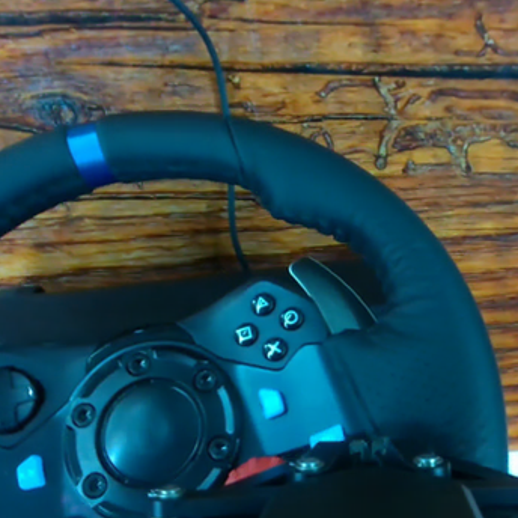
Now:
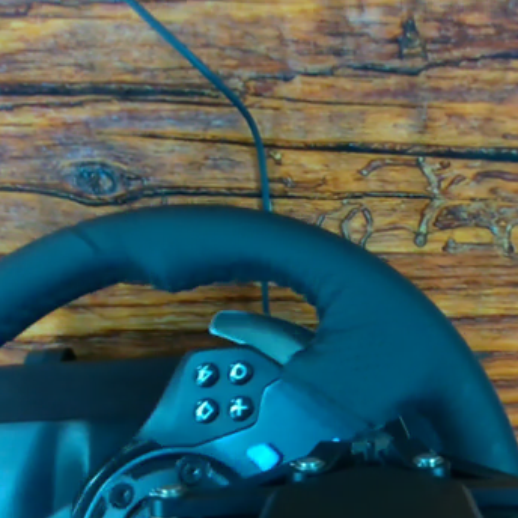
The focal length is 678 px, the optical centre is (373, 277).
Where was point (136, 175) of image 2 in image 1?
[97, 105]
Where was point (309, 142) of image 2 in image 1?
[266, 64]
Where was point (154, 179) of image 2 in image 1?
[115, 109]
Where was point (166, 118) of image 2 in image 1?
[124, 44]
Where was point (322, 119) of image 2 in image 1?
[278, 40]
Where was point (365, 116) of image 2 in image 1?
[320, 36]
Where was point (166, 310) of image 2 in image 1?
[134, 246]
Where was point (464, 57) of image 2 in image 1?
out of view
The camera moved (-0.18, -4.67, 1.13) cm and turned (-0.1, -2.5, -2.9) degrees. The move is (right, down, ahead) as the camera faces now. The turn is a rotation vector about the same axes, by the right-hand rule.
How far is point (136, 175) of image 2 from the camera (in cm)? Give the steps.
Match in image 1: (97, 105)
Lens distortion: small
Corrected for the turn = (97, 105) rotated by (0.1, 2.5, 2.9) degrees = (140, 94)
Disparity in y = 94 - 175 = -81 px
Pixels from centre = 94 - 277 = -183 px
Depth = (focal length × move down - pixels from centre × move ahead) / disparity = (678 × (-4.67) - (-183) × 1.13) / (-81) = (-3166.26 - (-206.79)) / (-81) = -2959.47 / (-81) = 36.5 cm
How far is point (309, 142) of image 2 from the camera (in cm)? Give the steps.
Match in image 1: (266, 64)
Lens distortion: small
Corrected for the turn = (266, 64) rotated by (0.1, 2.5, 2.9) degrees = (307, 60)
Disparity in y = 60 - 142 = -82 px
Pixels from centre = 60 - 277 = -217 px
Depth = (focal length × move down - pixels from centre × move ahead) / disparity = (678 × (-4.67) - (-217) × 1.13) / (-82) = (-3166.26 - (-245.21)) / (-82) = -2921.05 / (-82) = 35.6 cm
